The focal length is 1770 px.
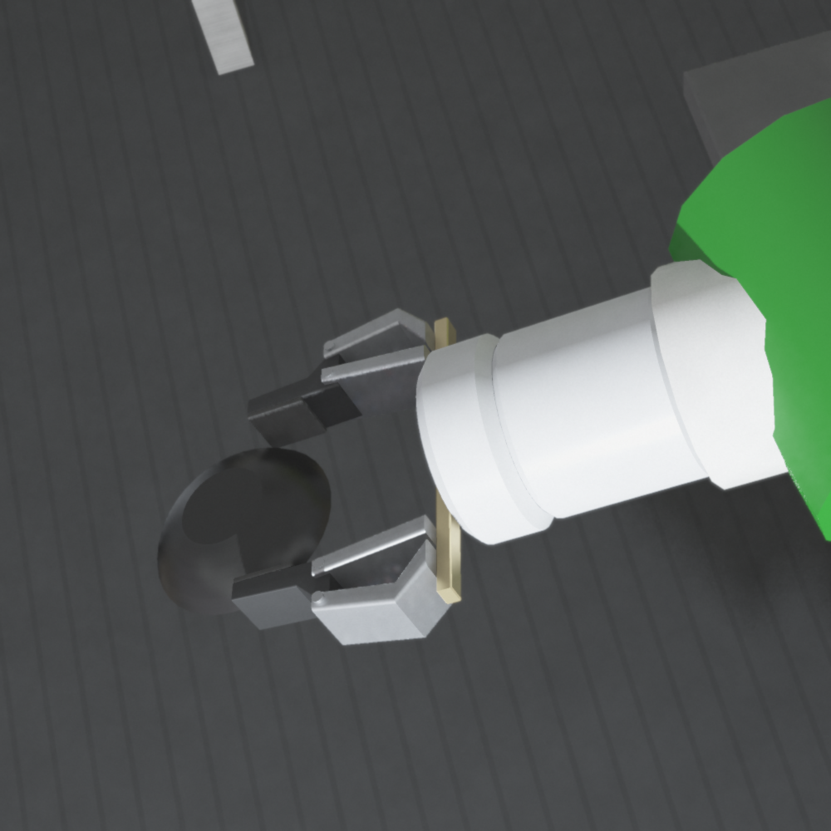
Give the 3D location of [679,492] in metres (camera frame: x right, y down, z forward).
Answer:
(0.265, 0.077, 1.775)

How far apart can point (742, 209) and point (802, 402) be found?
0.071 m

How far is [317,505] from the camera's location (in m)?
0.689

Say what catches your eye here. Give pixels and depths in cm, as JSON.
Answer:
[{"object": "bowl", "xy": [241, 525], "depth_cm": 68.3}]

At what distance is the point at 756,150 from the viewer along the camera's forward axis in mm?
600

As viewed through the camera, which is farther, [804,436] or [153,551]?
[153,551]

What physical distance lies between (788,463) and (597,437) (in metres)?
0.066

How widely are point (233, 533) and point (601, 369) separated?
16.3 centimetres

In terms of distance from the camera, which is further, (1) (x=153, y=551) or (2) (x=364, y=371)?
(1) (x=153, y=551)

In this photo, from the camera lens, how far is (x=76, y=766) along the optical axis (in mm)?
1724

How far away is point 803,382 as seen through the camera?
0.576 m

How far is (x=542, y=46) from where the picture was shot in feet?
6.795

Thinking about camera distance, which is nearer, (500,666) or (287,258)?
(500,666)

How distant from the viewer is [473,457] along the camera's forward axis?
0.628m

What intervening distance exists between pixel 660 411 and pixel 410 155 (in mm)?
1447

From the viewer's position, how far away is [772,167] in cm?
59.5

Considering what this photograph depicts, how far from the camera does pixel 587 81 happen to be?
6.684 feet

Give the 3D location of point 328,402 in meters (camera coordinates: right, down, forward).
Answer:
(-0.035, -0.005, 0.713)
